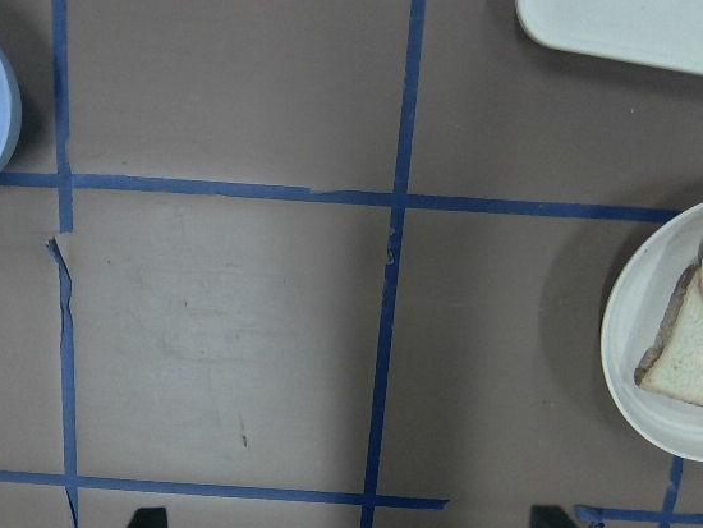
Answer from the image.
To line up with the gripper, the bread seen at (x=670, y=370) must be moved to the left in this image.
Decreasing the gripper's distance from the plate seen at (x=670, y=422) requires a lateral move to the right.
